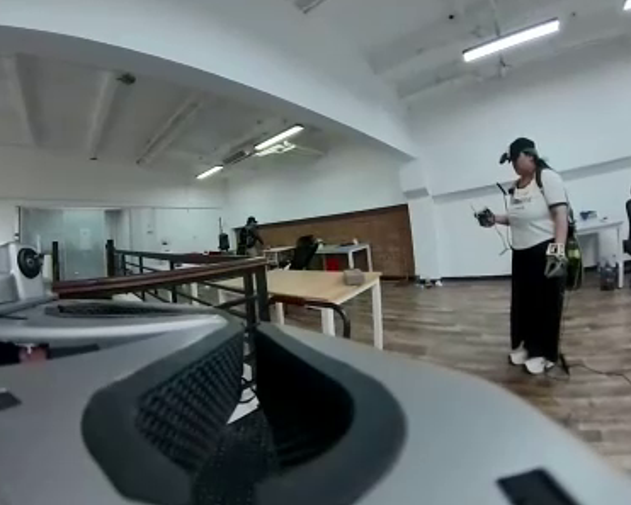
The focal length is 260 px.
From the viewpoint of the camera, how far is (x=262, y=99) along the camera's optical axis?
5.327 feet

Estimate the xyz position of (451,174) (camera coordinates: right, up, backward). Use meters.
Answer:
(2.316, 1.204, -4.120)

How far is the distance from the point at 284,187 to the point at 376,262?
2.90 meters

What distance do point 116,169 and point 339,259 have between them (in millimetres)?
5913

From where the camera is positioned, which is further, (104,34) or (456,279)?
(456,279)

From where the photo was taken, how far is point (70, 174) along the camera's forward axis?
13.762 ft

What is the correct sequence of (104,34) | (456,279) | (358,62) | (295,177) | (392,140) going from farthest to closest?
(295,177) > (456,279) > (392,140) > (358,62) > (104,34)

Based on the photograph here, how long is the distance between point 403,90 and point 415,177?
147.7 centimetres

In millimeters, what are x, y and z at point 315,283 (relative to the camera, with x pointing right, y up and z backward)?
(2, -229, -1967)

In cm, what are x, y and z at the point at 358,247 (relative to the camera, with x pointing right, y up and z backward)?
(82.3, 9.0, -512.3)

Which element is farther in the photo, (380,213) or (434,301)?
(380,213)

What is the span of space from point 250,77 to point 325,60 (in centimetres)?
126.8

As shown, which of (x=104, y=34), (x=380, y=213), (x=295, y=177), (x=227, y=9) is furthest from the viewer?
(x=295, y=177)

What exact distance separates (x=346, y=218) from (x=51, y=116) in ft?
21.16

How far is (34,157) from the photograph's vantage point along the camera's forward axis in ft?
11.19

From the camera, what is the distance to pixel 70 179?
4.22 m

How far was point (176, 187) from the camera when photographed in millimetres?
5855

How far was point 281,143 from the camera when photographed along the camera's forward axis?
4.60m

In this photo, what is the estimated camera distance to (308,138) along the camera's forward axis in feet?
17.23

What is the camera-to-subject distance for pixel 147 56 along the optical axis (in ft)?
2.85

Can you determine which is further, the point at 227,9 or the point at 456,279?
the point at 456,279

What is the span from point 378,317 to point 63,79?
5.09 metres

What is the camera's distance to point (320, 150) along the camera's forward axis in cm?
541.5
